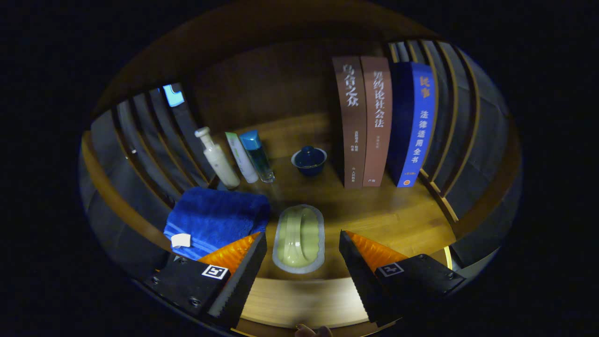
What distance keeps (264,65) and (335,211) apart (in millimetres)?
376

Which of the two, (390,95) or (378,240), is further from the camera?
(378,240)

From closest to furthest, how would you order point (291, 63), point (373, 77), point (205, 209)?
point (373, 77), point (205, 209), point (291, 63)

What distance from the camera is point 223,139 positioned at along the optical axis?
0.388 meters

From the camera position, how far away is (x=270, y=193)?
0.320m

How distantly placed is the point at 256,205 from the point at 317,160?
16.4 centimetres

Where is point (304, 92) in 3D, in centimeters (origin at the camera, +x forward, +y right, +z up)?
(29.6, 0.3, 21.1)

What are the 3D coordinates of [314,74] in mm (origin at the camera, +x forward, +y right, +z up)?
(263, 24, 250)

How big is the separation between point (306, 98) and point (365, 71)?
0.188 metres

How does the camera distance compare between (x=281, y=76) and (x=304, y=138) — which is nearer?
(x=281, y=76)

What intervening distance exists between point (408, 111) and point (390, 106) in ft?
0.114

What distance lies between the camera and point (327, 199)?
280 millimetres

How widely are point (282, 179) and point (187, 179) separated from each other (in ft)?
0.760

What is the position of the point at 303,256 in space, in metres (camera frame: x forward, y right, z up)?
(0.162, 0.001, -0.114)

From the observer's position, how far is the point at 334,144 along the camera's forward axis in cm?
39.4

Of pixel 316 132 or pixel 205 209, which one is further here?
pixel 316 132

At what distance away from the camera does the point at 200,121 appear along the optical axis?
1.075 ft

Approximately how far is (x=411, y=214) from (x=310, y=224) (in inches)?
7.04

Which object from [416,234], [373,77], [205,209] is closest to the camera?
[373,77]

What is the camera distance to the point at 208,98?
0.961 feet

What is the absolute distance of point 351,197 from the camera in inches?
10.75

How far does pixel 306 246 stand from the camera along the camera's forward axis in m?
0.176

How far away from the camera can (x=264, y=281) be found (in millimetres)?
167
